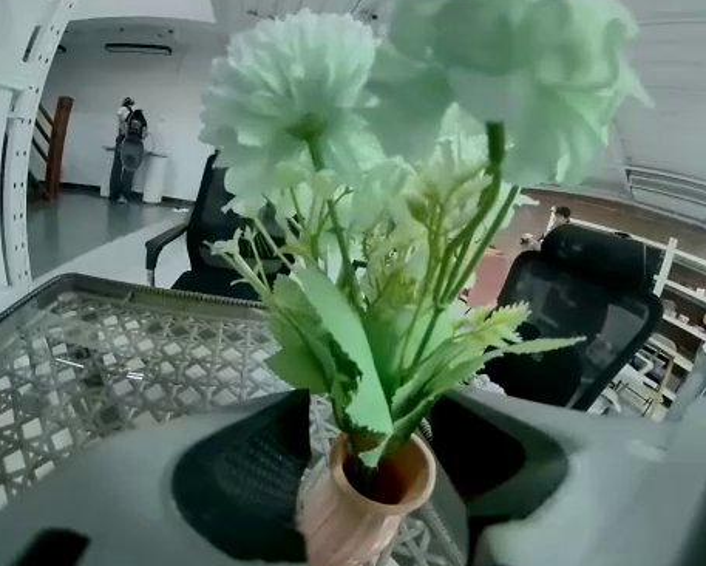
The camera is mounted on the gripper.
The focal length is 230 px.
Pixel column 221, row 189 or pixel column 158, row 164, which one's closer?
=> Pixel column 221, row 189 is closer.
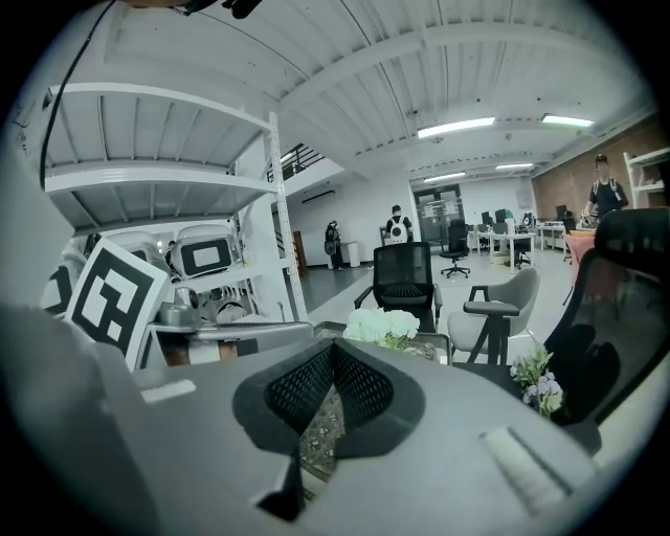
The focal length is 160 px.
Pixel column 423, row 286 or pixel column 360, row 133, which one's closer?
=> Pixel column 423, row 286 is closer.
